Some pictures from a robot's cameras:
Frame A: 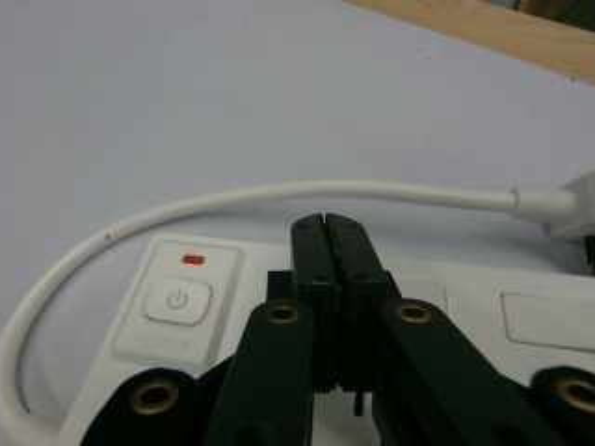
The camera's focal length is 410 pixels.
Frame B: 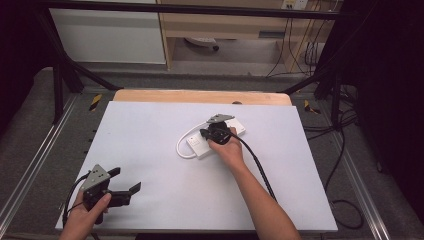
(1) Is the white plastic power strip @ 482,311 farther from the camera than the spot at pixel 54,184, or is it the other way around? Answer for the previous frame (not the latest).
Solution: I'd go with the spot at pixel 54,184.
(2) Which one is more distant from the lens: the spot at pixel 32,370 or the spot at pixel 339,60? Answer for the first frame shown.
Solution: The spot at pixel 339,60 lies farther out.
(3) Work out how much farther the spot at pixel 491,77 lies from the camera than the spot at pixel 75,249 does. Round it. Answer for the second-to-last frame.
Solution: Estimated 6 cm.
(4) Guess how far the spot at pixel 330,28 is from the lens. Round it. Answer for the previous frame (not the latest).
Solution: Roughly 25 cm from the viewpoint.
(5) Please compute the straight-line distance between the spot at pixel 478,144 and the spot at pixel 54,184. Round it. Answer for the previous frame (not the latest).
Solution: I get 19 cm.
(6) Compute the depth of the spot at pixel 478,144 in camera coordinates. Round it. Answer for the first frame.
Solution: Approximately 18 cm.
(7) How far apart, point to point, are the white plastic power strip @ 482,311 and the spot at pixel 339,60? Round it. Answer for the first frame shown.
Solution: Estimated: 17 cm.
